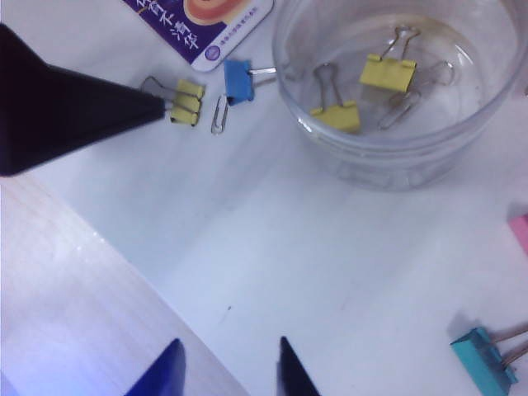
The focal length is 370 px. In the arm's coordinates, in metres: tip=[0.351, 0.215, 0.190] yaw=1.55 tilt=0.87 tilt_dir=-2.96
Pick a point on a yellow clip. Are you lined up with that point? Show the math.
Yellow clip: pixel (388, 73)
Spot straight below the gripper: (301, 327)
Error right in the picture ~ 0.050 m
Error up in the picture ~ 0.128 m
Picture right, in the arm's axes = (cos(yaw), sin(yaw)) = (cos(1.55), sin(1.55)) = (0.021, 1.000)
Picture up, in the arm's axes = (-sin(yaw), cos(yaw)) = (-1.000, 0.021)
Move = error right * picture right + error up * picture up = 0.050 * (0.021, 1.000) + 0.128 * (-1.000, 0.021) = (-0.127, 0.053) m
Target = tip + move = (0.351, 0.215) + (-0.127, 0.053) = (0.224, 0.268) m
Distance to move = sqrt((-0.127)**2 + 0.053**2) = 0.138 m
Lined up (within 0.02 m)? 0.138 >= 0.02, so no
